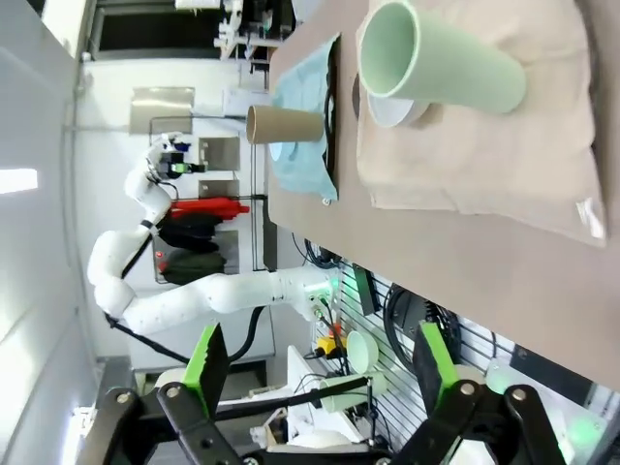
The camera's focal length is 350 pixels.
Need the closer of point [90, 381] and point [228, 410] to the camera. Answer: point [228, 410]
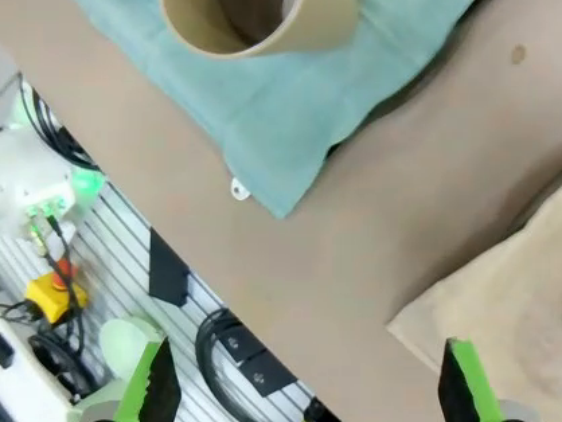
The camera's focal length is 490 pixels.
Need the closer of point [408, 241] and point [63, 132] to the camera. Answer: point [408, 241]
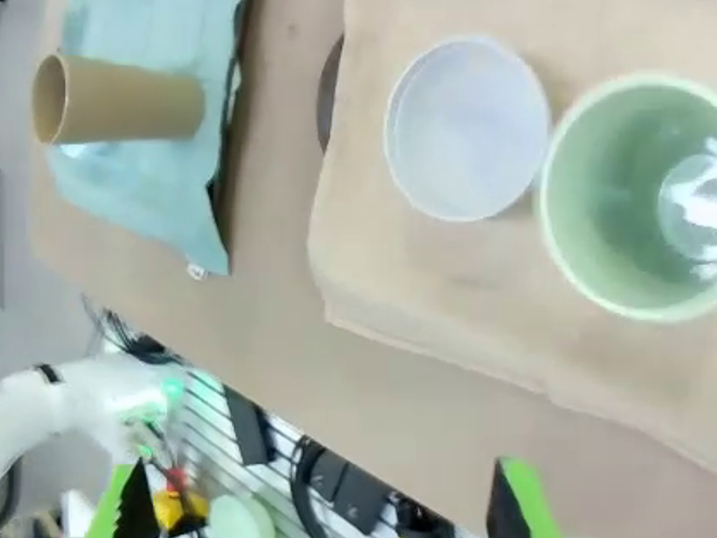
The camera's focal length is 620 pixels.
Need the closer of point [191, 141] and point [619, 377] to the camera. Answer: point [619, 377]
